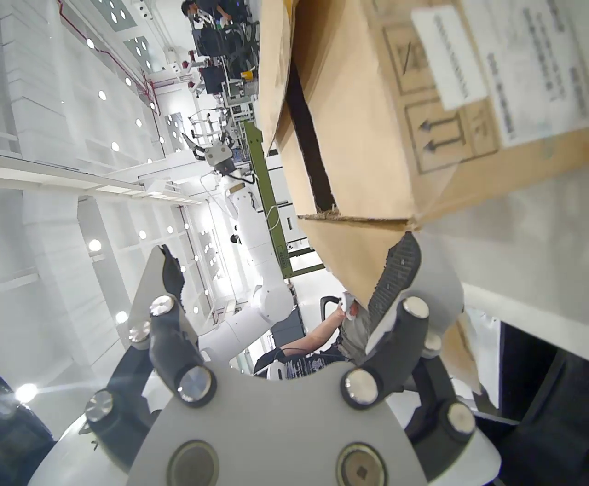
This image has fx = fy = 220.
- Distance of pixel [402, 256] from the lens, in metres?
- 0.090 metres
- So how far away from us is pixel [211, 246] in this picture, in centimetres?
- 764.2 centimetres
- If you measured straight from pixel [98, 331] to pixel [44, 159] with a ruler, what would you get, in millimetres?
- 3301 millimetres
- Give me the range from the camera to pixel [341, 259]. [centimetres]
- 23.6 centimetres
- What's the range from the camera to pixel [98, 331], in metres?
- 4.158 metres
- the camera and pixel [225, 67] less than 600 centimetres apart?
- Yes
